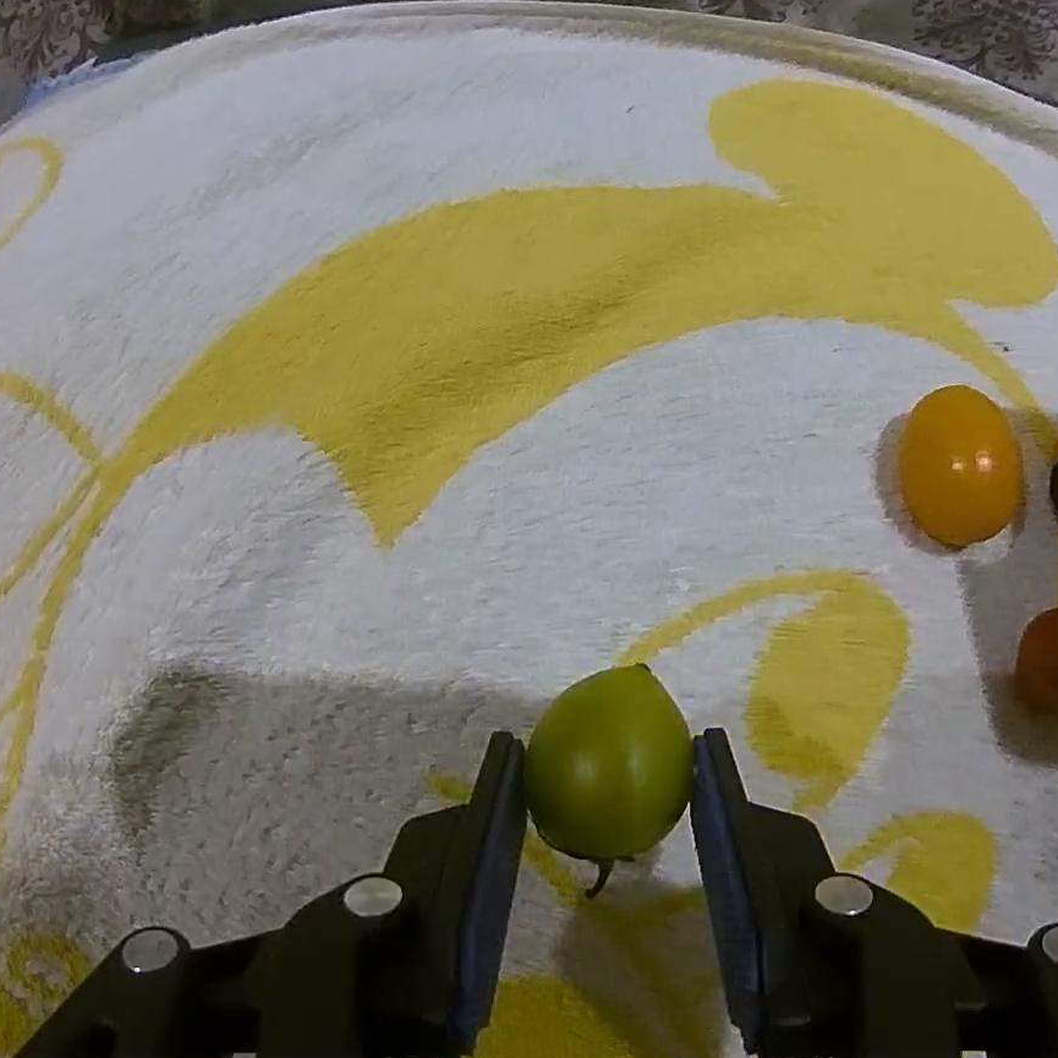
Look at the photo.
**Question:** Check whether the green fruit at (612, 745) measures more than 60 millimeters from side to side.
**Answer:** no

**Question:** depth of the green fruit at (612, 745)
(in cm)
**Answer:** 10.8 centimeters

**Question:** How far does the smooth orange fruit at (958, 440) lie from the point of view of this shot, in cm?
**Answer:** 17.6 centimeters

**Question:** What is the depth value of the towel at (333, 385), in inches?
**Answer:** 7.1 inches

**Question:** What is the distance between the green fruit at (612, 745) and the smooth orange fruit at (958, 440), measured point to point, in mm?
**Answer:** 126 millimeters

